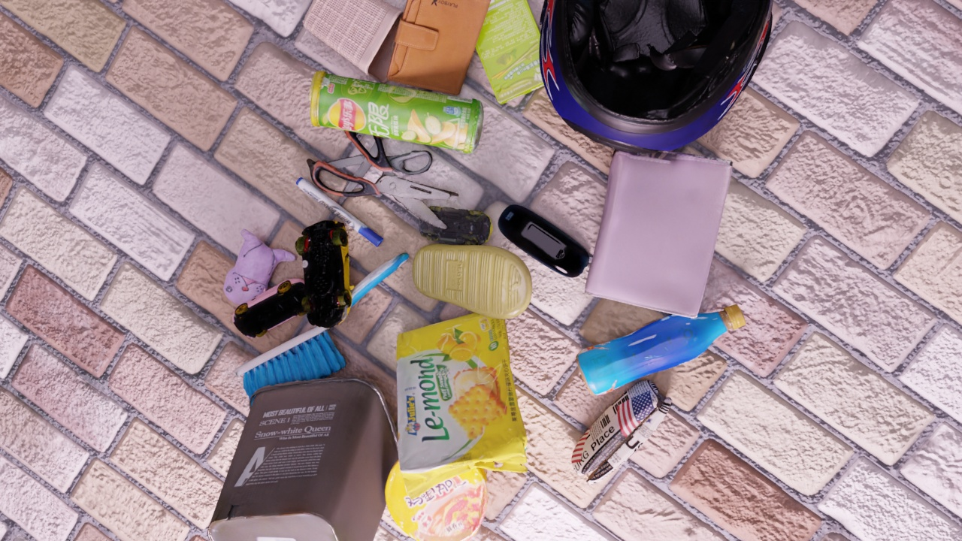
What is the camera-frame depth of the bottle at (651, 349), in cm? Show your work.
Opposite edges: (582, 375), (743, 314)
Actual size across the view ≈ 22.5 cm
Size in the image = sqrt((743 - 582)^2 + (375 - 314)^2) = 172 px
Focal length ≈ 690 px
Depth = focal length * actual size / size in the image = 690 * 22.5 / 172 = 90.3 cm
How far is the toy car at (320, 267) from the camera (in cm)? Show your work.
Opposite edges: (320, 222), (329, 328)
Actual size across the view ≈ 14.8 cm
Size in the image = sqrt((329 - 320)^2 + (328 - 222)^2) = 106 px
Depth = focal length * actual size / size in the image = 690 * 14.8 / 106 = 96.3 cm
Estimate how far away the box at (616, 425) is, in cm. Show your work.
Opposite edges: (576, 471), (659, 389)
Actual size across the view ≈ 15.7 cm
Size in the image = sqrt((659 - 576)^2 + (471 - 389)^2) = 117 px
Depth = focal length * actual size / size in the image = 690 * 15.7 / 117 = 92.6 cm
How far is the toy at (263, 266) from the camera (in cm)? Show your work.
Opposite edges: (265, 244), (234, 305)
Actual size across the view ≈ 9.8 cm
Size in the image = sqrt((265 - 234)^2 + (305 - 244)^2) = 68 px
Depth = focal length * actual size / size in the image = 690 * 9.8 / 68 = 99.4 cm
